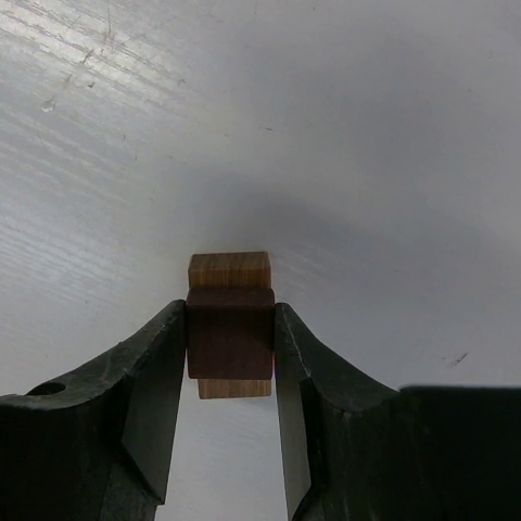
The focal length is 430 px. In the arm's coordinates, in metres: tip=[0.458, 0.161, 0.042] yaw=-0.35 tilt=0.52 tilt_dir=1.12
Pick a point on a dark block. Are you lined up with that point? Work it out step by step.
Dark block: at (231, 340)
Spot straight below the gripper: (229, 312)
Offset right in the picture ~ 0.000 m
Offset up in the picture ~ -0.003 m
Picture right, in the arm's axes = (cos(yaw), sin(yaw)) = (cos(-0.35), sin(-0.35)) = (0.939, -0.343)
Picture up, in the arm's axes = (-sin(yaw), cos(yaw)) = (0.343, 0.939)
Move = offset right * picture right + offset up * picture up = 0.000 * (0.939, -0.343) + (-0.003) * (0.343, 0.939) = (-0.001, -0.003) m
Goal = tip + move = (0.458, 0.161) + (-0.001, -0.003) = (0.457, 0.158) m
Distance to move = sqrt((-0.001)**2 + (-0.003)**2) = 0.003 m
Lined up (within 0.02 m)? 0.003 < 0.02, so yes
